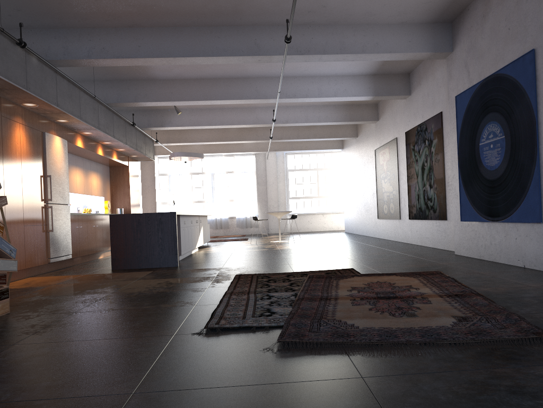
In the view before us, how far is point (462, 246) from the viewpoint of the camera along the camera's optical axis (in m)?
7.95

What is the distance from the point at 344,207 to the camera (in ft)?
64.7

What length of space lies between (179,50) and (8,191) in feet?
11.1

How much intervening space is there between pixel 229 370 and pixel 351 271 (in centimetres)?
399

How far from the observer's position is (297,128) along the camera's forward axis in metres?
16.5

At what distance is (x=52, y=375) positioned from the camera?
255 cm

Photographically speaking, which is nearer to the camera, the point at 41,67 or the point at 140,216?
the point at 41,67

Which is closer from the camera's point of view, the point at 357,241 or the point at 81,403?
the point at 81,403

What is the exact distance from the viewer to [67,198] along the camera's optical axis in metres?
8.96

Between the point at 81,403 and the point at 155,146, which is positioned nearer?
the point at 81,403

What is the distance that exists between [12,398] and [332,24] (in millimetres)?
7215

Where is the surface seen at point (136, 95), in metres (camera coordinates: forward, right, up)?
(10.46, -3.47, 2.65)

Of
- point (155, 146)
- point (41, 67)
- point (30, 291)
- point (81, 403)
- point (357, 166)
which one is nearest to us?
point (81, 403)

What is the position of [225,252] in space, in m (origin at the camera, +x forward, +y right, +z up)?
(11.10, -1.57, -0.90)

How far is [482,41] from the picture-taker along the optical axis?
696 cm

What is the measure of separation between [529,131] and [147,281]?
532cm

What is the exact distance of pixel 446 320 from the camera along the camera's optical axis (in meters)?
3.26

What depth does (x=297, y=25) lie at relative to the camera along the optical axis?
783cm

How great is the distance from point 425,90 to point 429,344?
26.8 ft

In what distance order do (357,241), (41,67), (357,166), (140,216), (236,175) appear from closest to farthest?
(41,67)
(140,216)
(357,241)
(357,166)
(236,175)

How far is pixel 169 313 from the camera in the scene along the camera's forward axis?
4.09 m

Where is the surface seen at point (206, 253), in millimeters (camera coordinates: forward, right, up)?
(11010, -1991, -922)

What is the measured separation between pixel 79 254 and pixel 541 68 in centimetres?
869
